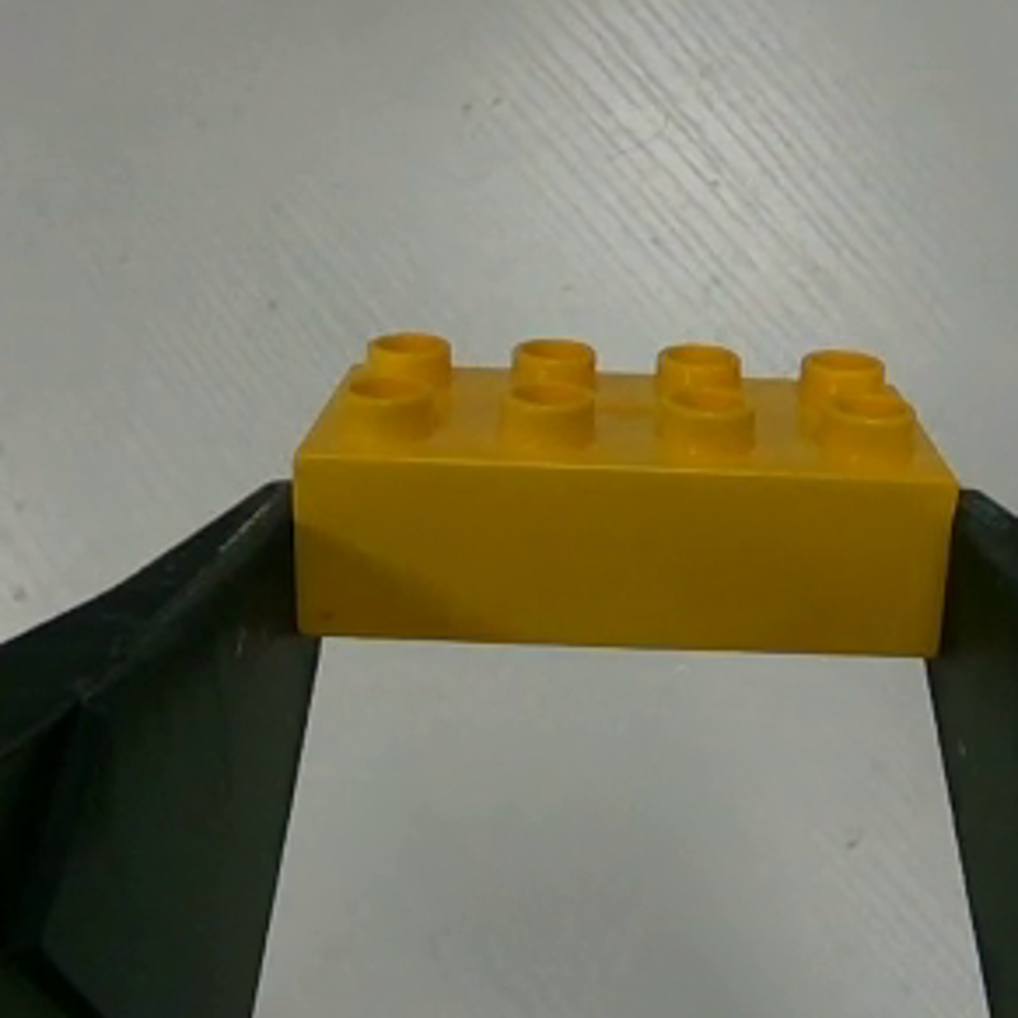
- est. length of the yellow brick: 6.2 cm.
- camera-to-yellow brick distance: 13.0 cm.
